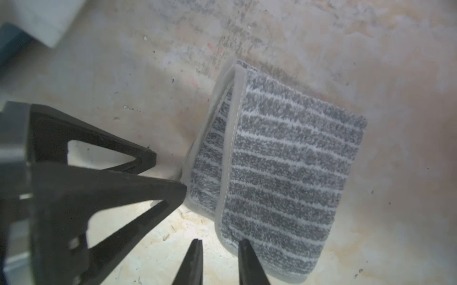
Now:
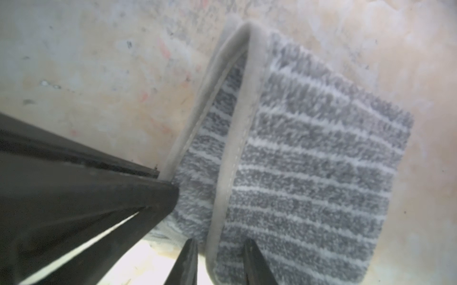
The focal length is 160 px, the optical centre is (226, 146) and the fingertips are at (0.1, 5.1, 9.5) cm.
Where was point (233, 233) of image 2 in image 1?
[234, 203]
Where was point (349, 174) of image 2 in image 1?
[312, 157]
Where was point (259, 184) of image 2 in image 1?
[249, 165]
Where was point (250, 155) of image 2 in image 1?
[240, 142]
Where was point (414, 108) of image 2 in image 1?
[392, 114]
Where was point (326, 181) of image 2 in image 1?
[297, 163]
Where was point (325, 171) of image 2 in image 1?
[295, 156]
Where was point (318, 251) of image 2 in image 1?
[296, 220]
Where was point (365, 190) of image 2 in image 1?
[326, 170]
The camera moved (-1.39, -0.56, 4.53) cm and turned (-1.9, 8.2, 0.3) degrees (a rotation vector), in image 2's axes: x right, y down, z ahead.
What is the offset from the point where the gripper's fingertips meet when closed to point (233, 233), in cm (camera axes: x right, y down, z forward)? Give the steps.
Match in image 1: (234, 203)
Lens distortion: small
Without the rotation = (234, 203) rotated by (1.9, -8.2, -0.3) degrees = (211, 197)
Parallax in y = 197 − 233 = -36 px
Pixels from centre = 197 − 146 = 51 px
Depth = (focal length × move down − pixels from centre × move ahead) ÷ parallax = (160 × (-0.56) − 51 × 4.53) ÷ (-36) = (-89.6 − 231.03) ÷ (-36) = -320.63 ÷ (-36) = 8.9 cm
Right of the camera ≈ 0.4 cm
Down from the camera ≈ 4.5 cm
From the fingertips = (right, down, depth) − fingertips = (0.4, 4.5, 8.9) − (0.1, 5.1, 9.5) = (0.3, -0.6, -0.6) cm
Between the fingers? yes
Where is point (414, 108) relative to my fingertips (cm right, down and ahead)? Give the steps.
Match in image 1: (392, 114)
Lens distortion: small
Without the rotation = (392, 114) rotated by (1.9, -8.2, -0.3) degrees = (351, 112)
Parallax in x = 351 − 414 = -63 px
Pixels from centre = 351 − 226 = 125 px
Depth = (focal length × move right − pixels from centre × move ahead) ÷ parallax = (160 × (-1.39) − 125 × 4.53) ÷ (-63) = (-222.4 − 566.25) ÷ (-63) = -788.65 ÷ (-63) = 12.5 cm
Right of the camera ≈ 14.8 cm
Down from the camera ≈ -2.8 cm
From the fingertips = (right, down, depth) − fingertips = (14.8, -2.8, 12.5) − (0.1, 5.1, 9.5) = (14.7, -7.9, 3.0) cm
Between the fingers? no
